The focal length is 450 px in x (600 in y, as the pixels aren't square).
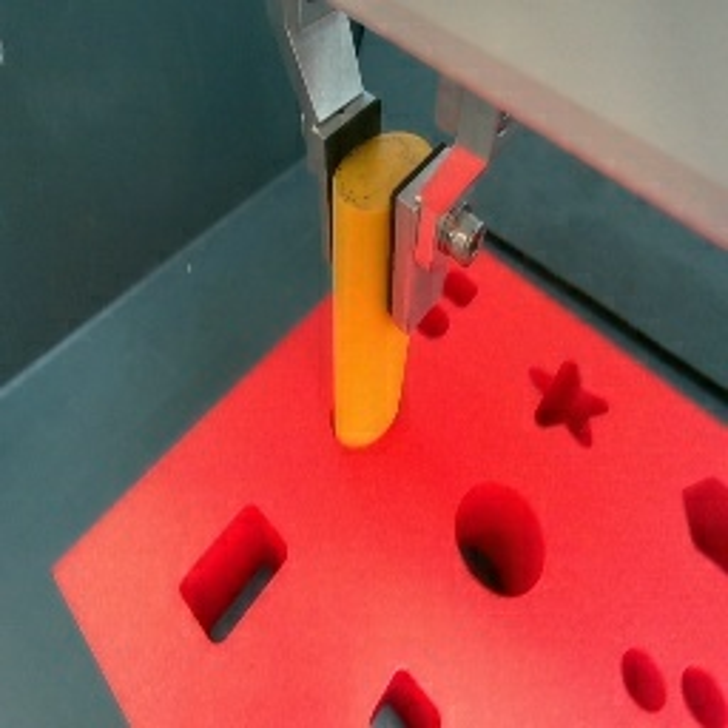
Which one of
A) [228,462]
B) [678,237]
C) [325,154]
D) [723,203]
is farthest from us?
[678,237]

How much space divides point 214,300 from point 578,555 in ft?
0.771

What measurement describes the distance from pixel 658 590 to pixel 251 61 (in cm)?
32.9

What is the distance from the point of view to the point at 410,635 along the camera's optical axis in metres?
0.154

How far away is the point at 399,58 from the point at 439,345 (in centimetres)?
22.6

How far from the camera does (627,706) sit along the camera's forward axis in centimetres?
14.6

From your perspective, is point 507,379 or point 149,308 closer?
point 507,379

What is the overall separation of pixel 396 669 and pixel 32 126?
26.4cm

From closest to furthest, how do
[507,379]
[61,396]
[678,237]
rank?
[507,379] → [61,396] → [678,237]

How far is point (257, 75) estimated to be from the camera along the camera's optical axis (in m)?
0.321

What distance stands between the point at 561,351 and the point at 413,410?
0.082 meters

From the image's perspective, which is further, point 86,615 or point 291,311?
point 291,311

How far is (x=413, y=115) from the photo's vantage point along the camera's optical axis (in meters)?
0.353

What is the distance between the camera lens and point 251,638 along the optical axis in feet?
0.494

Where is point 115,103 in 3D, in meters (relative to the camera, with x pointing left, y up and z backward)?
(0.141, 0.114, -0.257)

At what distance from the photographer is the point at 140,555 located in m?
0.163

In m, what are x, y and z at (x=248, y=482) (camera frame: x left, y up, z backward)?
(0.043, -0.036, -0.179)

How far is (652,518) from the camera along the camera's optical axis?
0.586 feet

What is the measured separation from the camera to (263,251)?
319mm

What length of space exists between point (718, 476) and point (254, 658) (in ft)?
0.652

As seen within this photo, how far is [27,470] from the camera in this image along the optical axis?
230mm

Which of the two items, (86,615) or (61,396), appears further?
(61,396)

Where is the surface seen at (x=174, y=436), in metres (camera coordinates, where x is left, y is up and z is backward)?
(0.100, -0.030, -0.243)
